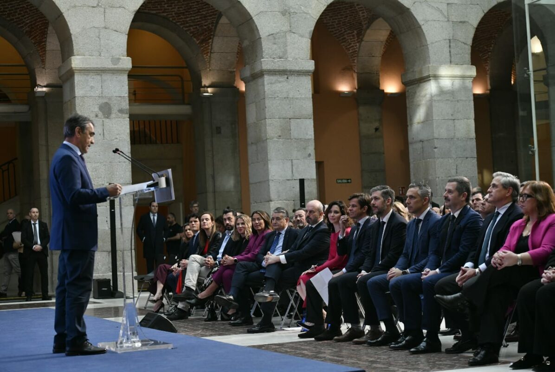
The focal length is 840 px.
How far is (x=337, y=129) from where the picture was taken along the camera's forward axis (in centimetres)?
2072

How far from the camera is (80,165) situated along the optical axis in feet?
19.3

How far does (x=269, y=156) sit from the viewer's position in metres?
13.9

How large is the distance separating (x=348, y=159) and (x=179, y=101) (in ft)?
14.3

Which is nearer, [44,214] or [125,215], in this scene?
[125,215]

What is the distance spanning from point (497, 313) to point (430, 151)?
9.21 m

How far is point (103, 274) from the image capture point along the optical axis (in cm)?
1324

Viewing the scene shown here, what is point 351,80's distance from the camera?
20750mm

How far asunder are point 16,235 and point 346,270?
29.6ft

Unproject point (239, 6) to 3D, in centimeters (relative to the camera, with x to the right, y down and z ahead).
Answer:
(-63, -300, 1412)

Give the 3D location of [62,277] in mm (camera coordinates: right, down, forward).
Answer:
(-1481, 628, 5816)

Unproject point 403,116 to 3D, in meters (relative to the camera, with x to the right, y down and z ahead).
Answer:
(3.20, -1.75, 21.34)

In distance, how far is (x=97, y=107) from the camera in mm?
13141

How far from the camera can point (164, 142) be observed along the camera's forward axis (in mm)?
22125

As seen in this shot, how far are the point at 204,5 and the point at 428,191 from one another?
476 inches

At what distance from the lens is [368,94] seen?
20.5 m

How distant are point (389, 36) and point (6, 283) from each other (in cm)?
1099

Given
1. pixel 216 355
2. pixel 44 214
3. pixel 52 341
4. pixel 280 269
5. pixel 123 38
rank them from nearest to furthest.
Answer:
pixel 216 355, pixel 52 341, pixel 280 269, pixel 123 38, pixel 44 214

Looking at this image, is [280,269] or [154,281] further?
[154,281]

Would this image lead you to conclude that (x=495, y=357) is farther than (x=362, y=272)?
No

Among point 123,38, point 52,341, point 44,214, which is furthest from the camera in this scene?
point 44,214

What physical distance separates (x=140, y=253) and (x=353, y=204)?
998 centimetres

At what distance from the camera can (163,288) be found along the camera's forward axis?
36.8ft
